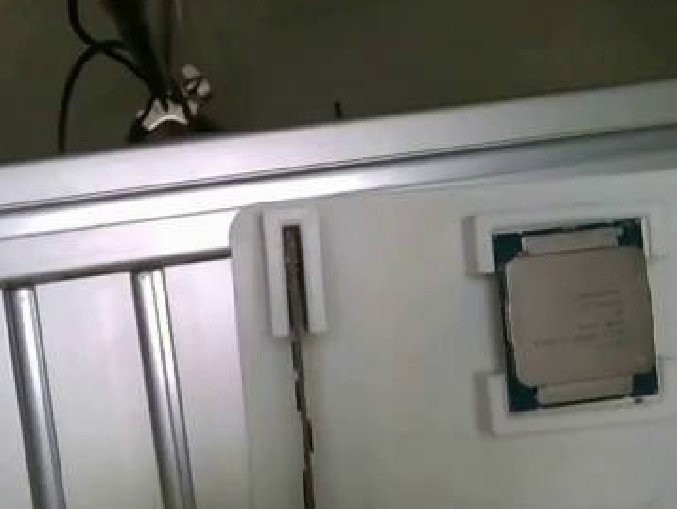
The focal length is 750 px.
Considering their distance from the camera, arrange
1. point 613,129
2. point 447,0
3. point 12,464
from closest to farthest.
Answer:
1. point 12,464
2. point 613,129
3. point 447,0

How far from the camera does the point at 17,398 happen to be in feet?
0.718

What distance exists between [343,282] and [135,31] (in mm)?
318

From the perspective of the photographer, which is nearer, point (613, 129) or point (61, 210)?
point (61, 210)

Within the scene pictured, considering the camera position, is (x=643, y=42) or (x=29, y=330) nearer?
(x=29, y=330)

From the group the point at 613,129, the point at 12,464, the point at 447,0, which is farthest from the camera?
the point at 447,0

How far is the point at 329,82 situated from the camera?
109.5 centimetres

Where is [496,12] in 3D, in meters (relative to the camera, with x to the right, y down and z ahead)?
(0.230, -0.355, 1.142)

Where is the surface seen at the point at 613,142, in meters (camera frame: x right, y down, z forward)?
(0.088, -0.035, 0.250)

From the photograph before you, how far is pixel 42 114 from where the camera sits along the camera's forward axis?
1038 mm

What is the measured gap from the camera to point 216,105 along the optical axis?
1070 mm

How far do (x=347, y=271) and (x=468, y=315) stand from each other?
39 mm

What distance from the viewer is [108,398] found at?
22.2 cm

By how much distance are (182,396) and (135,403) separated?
15 mm

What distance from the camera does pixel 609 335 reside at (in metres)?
0.222

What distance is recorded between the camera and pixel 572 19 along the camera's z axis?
115.6 cm

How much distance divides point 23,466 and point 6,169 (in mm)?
92

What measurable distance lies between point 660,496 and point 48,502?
0.619 feet

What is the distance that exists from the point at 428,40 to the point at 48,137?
56.7 cm

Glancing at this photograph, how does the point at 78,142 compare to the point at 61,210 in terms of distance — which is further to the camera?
the point at 78,142

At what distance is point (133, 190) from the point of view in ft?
0.746

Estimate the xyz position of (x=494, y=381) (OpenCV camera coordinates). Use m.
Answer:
(0.046, 0.038, 0.222)

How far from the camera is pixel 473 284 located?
0.229 metres
